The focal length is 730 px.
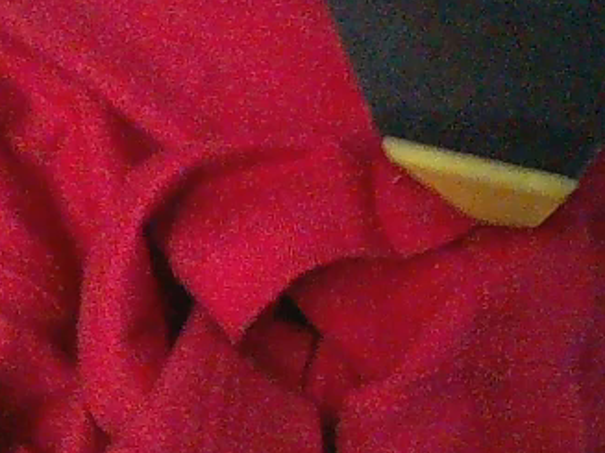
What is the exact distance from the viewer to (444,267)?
15.9 centimetres

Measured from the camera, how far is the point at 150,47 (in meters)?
0.197

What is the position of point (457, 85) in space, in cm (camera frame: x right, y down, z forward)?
(2.5, -2.3, 11.9)

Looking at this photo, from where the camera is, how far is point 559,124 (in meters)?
0.115

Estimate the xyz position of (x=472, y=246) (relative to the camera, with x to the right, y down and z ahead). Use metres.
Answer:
(0.037, 0.004, 0.157)

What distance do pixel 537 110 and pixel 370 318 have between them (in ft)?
0.218

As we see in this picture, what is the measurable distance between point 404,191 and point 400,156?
3.0cm

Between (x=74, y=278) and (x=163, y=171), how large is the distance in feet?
0.140

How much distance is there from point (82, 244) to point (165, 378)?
0.057 metres

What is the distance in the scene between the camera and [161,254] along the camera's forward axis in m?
0.165

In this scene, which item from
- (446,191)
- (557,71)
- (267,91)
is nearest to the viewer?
(557,71)

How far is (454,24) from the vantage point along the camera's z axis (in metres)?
0.113

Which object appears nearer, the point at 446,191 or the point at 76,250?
the point at 446,191

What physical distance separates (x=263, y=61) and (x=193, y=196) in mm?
51

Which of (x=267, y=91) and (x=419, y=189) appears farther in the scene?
(x=267, y=91)

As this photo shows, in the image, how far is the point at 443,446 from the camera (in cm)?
14.5

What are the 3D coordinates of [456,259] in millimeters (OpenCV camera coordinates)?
(33, 7, 158)

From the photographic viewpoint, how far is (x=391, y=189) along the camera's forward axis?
0.165m

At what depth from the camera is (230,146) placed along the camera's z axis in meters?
0.165

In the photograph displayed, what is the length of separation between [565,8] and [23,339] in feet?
0.432

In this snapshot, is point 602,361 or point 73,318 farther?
point 602,361

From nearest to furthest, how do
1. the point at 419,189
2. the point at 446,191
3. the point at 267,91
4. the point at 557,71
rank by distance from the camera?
the point at 557,71, the point at 446,191, the point at 419,189, the point at 267,91

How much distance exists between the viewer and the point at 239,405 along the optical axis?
5.63 inches
